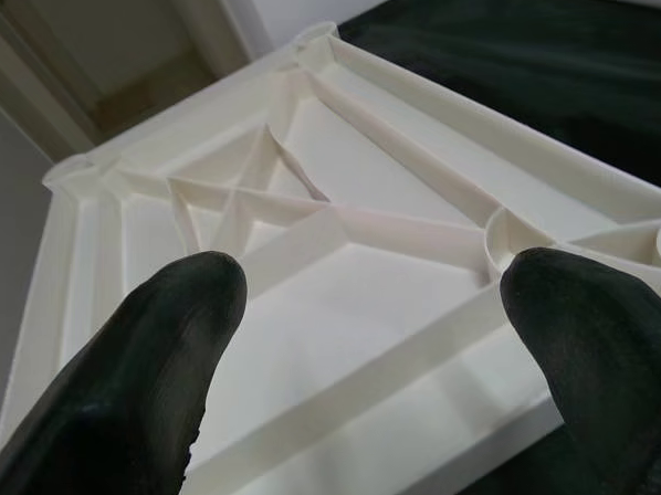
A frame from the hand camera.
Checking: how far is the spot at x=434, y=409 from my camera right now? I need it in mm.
approx. 170 millimetres
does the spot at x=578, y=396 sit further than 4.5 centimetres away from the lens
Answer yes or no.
yes
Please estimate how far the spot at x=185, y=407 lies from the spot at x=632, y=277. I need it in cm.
approx. 7.6 centimetres
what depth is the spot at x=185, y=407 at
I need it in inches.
approx. 2.8 inches
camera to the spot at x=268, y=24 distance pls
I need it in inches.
approx. 21.0 inches
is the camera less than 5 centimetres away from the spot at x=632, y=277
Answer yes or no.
no
